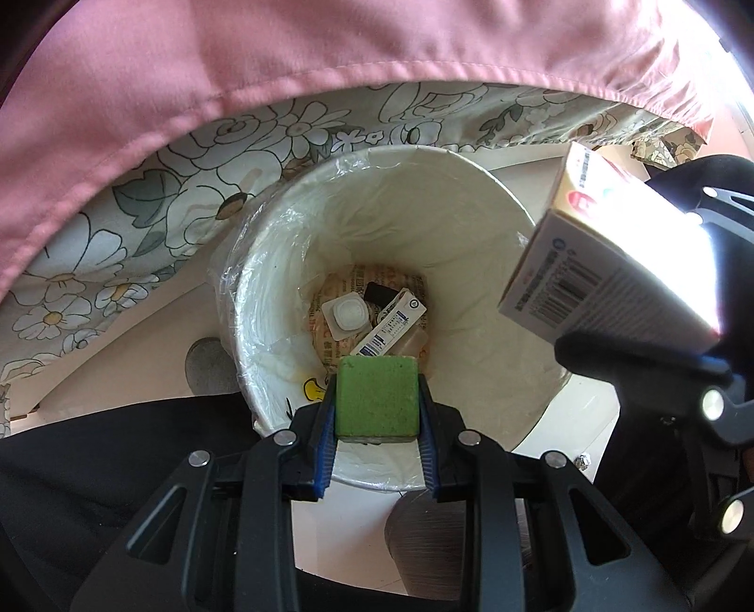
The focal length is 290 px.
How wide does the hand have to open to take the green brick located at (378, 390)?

Around 2.8 cm

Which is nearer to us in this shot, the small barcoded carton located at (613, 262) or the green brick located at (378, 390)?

The small barcoded carton

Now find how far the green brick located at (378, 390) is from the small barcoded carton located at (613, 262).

Around 8.1 cm

